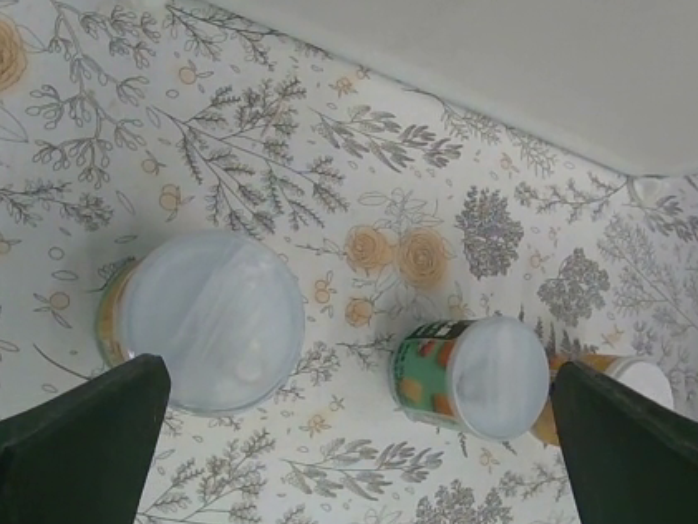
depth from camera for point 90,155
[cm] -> 32 centimetres.
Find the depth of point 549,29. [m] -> 0.33 metres.
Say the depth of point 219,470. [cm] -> 34 centimetres.
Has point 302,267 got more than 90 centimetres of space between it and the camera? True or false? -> False.
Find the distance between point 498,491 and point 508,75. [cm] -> 27 centimetres.
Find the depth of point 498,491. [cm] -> 42 centimetres.
